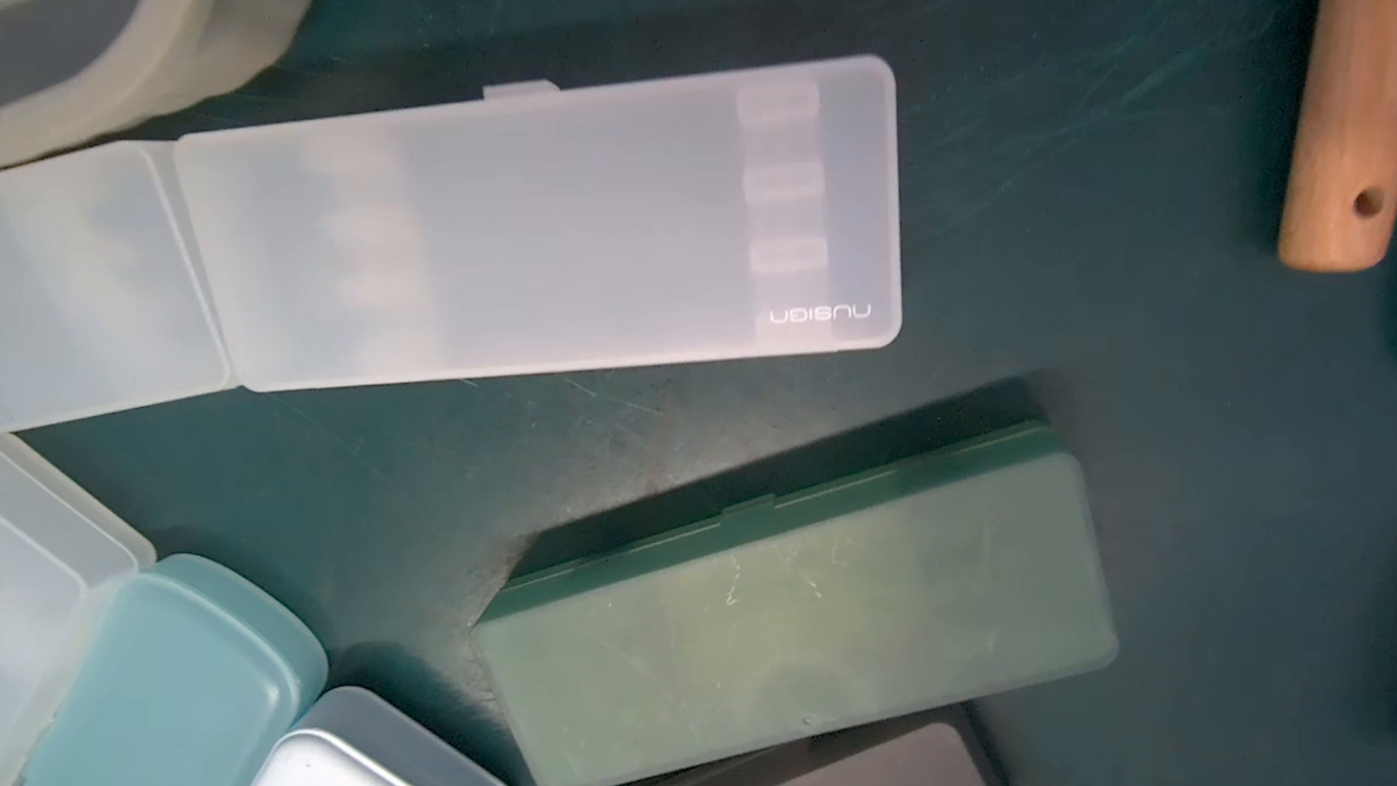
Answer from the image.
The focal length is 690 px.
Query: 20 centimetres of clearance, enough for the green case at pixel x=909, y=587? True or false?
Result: True.
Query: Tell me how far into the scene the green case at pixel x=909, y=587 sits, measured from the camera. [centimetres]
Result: 20.7 centimetres.
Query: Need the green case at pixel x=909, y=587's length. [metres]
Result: 0.191 metres.
